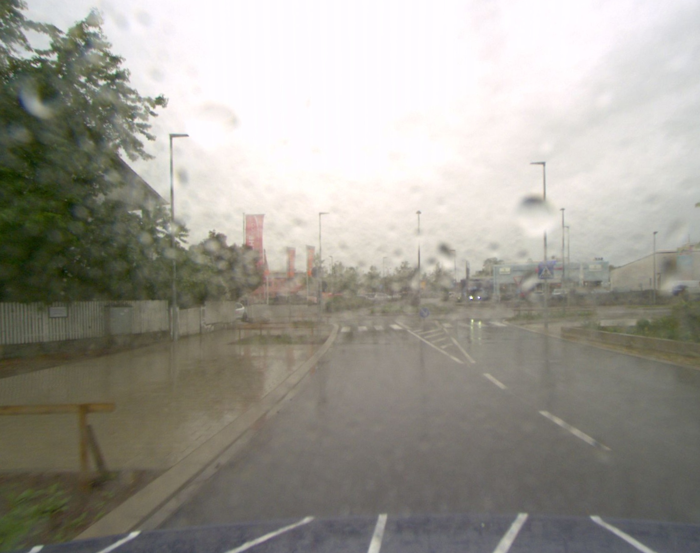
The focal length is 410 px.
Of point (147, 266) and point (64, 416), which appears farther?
point (147, 266)

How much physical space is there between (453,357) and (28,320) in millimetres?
12222

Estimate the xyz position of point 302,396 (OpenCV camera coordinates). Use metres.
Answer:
(-0.85, 2.24, 7.61)

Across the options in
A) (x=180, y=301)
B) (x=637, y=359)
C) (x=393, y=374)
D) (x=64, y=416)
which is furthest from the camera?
(x=180, y=301)

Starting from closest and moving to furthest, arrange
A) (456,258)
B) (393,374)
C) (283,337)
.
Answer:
(393,374) < (283,337) < (456,258)

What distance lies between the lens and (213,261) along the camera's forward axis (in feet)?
90.3

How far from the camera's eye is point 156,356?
1589 centimetres

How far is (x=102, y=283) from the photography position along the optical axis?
14.4m

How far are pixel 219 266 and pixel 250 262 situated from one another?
2.47 metres

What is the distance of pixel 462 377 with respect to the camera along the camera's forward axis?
331 inches

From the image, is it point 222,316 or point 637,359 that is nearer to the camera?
point 637,359

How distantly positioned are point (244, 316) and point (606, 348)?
28751 millimetres

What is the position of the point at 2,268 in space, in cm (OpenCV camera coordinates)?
(-1047, -17, 1356)

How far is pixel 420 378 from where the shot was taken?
8663 mm

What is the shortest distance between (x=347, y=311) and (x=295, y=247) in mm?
13305

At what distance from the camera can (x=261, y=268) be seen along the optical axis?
25749mm

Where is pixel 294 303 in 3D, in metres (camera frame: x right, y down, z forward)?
(-8.00, 4.28, 62.47)

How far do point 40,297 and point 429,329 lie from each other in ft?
53.2

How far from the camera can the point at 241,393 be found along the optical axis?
7.80 m

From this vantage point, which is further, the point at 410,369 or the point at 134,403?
the point at 410,369

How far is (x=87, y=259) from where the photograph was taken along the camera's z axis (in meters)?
14.6

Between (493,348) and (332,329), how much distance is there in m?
13.6

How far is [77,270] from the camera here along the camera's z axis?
13638 millimetres
